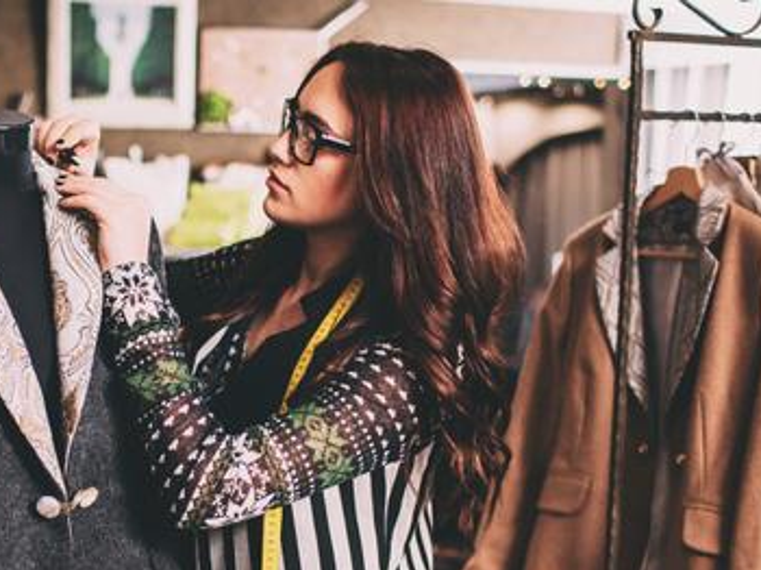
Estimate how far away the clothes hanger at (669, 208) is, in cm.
212.9
